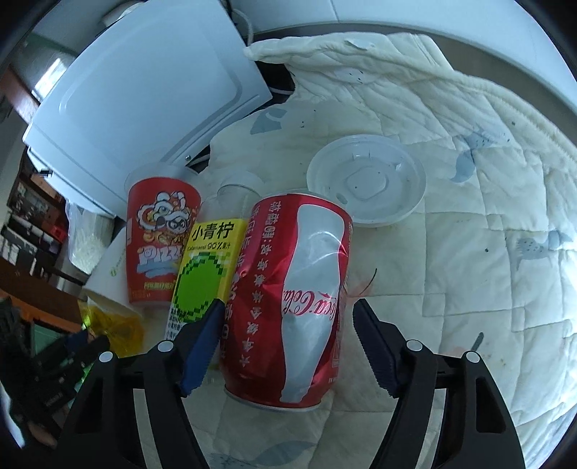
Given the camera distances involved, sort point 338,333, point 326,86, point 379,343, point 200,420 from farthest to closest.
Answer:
point 326,86 → point 200,420 → point 338,333 → point 379,343

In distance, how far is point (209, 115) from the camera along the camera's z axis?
0.812ft

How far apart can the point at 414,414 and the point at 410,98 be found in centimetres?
20.8

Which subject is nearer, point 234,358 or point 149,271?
point 234,358

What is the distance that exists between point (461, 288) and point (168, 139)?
0.343 m

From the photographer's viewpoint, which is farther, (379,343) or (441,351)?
(441,351)

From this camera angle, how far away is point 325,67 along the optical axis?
0.158 meters

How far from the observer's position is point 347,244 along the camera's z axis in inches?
4.54

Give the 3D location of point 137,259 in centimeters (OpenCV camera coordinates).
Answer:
(-11.8, 1.1, 14.5)

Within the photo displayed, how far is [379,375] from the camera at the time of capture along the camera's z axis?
73 millimetres

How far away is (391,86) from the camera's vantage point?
0.138m

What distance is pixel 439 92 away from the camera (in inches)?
3.85

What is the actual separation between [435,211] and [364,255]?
68 millimetres

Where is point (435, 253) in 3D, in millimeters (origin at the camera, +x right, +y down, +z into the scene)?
(104, 5, 131)

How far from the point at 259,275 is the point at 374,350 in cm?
6.2

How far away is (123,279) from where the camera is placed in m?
0.163

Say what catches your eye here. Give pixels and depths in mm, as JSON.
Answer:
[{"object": "yellow juice carton", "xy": [204, 271], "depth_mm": 138}, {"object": "dented cola can", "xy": [299, 289], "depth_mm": 96}]

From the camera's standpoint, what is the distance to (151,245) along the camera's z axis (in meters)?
0.149
